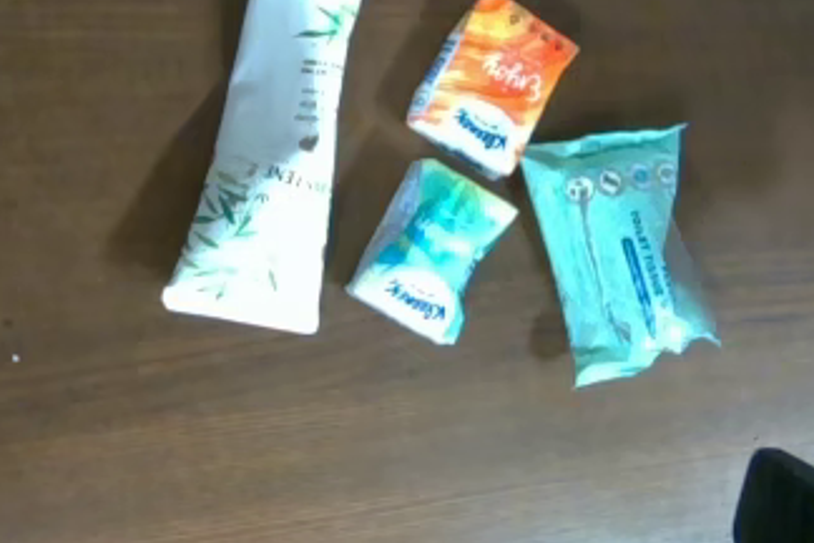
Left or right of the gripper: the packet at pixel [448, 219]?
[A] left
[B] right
B
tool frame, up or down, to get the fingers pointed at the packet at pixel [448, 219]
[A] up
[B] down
B
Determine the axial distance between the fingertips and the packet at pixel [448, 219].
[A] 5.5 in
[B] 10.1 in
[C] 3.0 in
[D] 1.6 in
B
